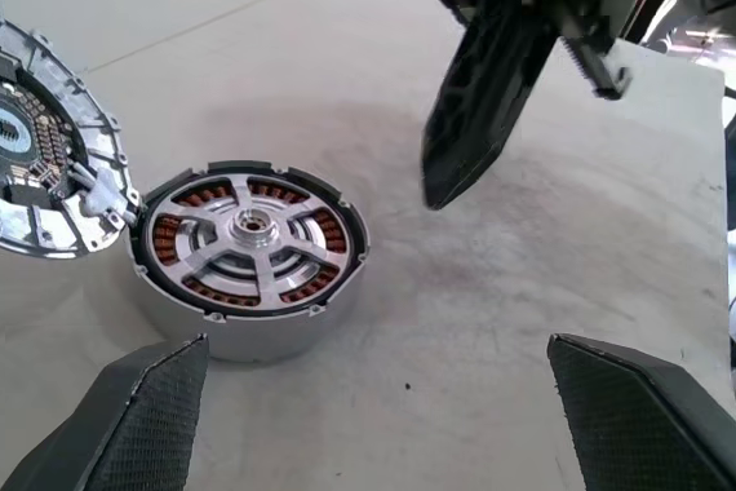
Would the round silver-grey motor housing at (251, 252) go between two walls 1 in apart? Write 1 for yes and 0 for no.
0
